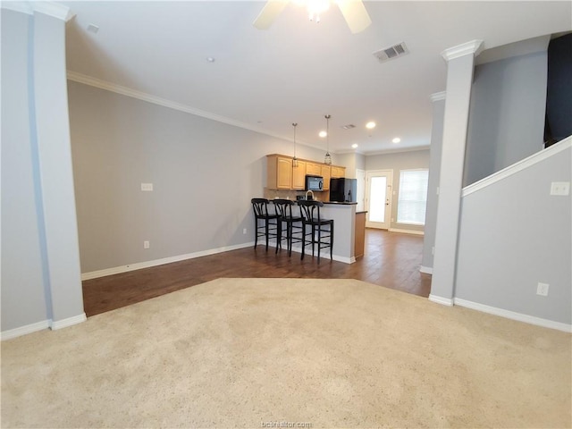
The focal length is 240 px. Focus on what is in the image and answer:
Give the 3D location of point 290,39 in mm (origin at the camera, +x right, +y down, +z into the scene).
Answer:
(39, -1692, 2318)

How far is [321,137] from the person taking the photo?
20.5ft

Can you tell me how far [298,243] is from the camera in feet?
16.5

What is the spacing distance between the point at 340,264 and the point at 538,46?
3.52m

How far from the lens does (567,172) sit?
2.09 meters

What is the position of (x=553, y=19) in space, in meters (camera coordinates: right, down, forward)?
(2.26, -1.65, 2.02)

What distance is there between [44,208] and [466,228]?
13.1 ft

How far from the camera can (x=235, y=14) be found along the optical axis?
2029 mm

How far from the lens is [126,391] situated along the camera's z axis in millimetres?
1450

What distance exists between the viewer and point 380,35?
2256mm

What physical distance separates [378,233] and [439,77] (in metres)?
4.97

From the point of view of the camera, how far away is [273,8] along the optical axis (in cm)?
161

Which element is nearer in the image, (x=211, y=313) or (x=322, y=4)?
(x=322, y=4)

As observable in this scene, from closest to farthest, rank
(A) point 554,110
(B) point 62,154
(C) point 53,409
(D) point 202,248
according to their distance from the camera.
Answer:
(C) point 53,409 < (B) point 62,154 < (A) point 554,110 < (D) point 202,248

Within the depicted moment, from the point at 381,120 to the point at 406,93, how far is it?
4.08ft

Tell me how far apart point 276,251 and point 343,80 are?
3.15 metres

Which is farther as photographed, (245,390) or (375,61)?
(375,61)

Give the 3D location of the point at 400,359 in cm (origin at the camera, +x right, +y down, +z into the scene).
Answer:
(83, 105, 174)

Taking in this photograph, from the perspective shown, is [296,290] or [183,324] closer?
[183,324]

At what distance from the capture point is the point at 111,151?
11.1 ft

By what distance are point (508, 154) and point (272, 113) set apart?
3.50 meters

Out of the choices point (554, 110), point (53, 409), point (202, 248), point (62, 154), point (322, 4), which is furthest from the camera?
point (202, 248)

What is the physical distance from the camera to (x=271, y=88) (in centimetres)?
339
